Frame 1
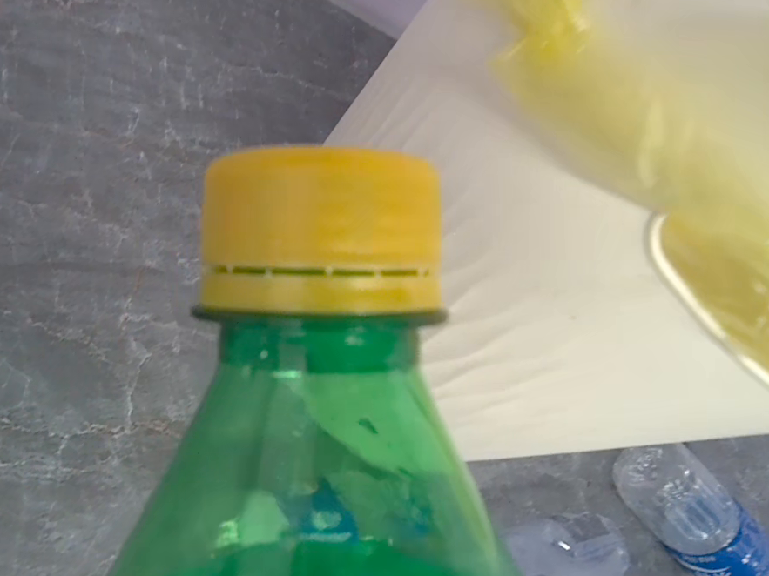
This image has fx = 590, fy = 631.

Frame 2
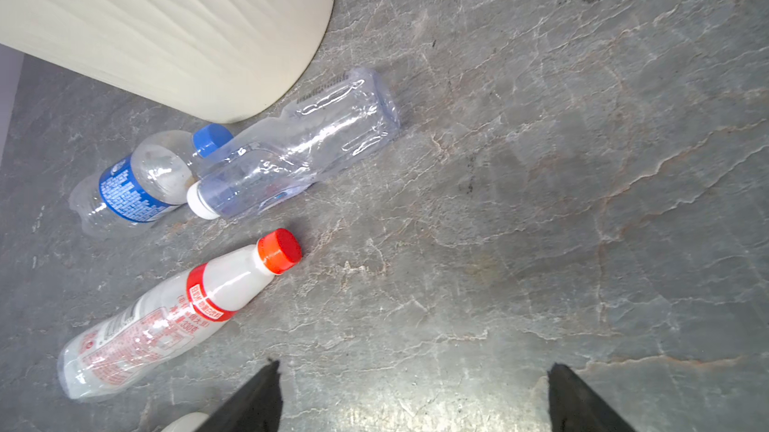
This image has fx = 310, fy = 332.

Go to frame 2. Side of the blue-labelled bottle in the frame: left.
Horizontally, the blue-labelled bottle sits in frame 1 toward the right.
